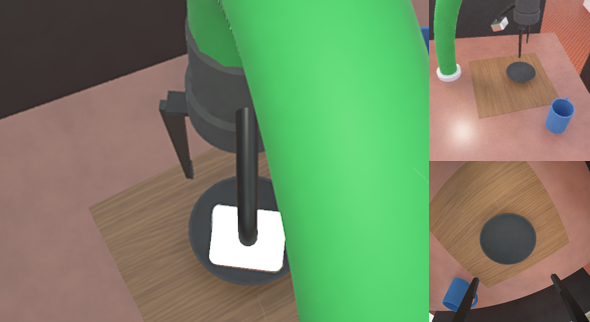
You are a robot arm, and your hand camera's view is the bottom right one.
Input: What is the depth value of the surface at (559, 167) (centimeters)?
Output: 15.0 cm
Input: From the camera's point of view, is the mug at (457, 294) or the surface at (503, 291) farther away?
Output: The surface at (503, 291)
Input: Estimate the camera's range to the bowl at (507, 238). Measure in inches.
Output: 8.4 in
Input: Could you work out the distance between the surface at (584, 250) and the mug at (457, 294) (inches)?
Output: 16.2 in
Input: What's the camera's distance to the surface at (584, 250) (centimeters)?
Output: 24.7 cm
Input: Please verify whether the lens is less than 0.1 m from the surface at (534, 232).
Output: No
